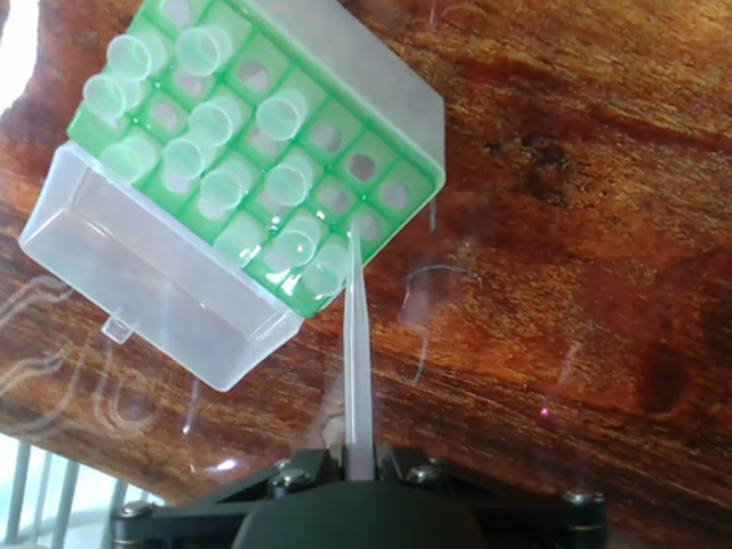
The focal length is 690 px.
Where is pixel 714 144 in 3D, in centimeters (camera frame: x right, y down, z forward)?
(18.4, -6.9, 36.4)

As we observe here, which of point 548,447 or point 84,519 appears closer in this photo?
point 548,447

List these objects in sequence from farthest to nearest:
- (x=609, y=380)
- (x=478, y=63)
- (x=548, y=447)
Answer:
1. (x=548, y=447)
2. (x=609, y=380)
3. (x=478, y=63)

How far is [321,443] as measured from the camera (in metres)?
0.491

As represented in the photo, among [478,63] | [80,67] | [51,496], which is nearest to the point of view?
[478,63]

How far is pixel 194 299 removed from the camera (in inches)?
14.87

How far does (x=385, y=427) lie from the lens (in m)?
0.478

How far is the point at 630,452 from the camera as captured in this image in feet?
1.509

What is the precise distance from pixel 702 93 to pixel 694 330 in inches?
5.58

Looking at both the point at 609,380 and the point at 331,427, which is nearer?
the point at 609,380

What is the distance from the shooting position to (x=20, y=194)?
43.3 centimetres

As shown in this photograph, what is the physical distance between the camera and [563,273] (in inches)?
16.09

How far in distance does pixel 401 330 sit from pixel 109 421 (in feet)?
0.763

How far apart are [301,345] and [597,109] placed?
0.761 feet

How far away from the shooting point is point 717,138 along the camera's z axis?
0.363m

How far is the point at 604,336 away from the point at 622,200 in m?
0.088

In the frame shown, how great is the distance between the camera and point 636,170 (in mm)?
376

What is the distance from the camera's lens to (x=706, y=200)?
14.88 inches

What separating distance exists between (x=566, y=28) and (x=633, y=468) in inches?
11.50

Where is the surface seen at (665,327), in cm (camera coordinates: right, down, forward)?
(18.0, 3.2, 41.5)

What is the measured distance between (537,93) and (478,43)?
41 millimetres

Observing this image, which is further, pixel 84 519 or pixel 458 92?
pixel 84 519

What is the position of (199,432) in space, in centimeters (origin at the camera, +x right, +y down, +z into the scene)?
(-12.0, 11.4, 50.0)
